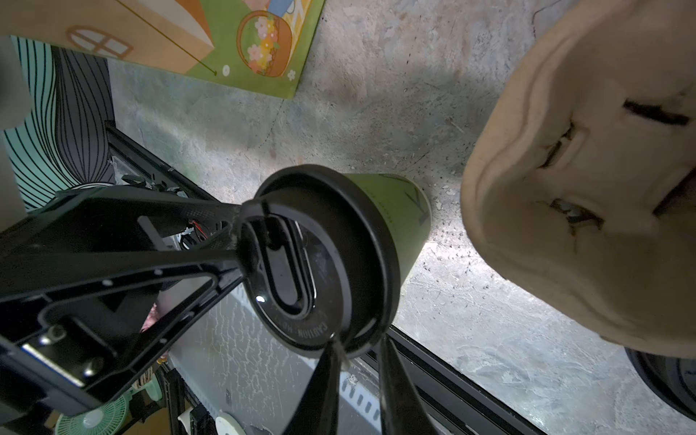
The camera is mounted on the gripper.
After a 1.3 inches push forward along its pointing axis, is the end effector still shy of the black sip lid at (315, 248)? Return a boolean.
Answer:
false
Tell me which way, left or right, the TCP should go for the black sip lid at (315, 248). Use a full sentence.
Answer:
The lateral correction needed for the black sip lid at (315, 248) is to the left.
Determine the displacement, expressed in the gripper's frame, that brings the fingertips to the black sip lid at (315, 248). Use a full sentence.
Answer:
You'd move 0.6 inches to the left, 1.4 inches up and 0.6 inches forward.
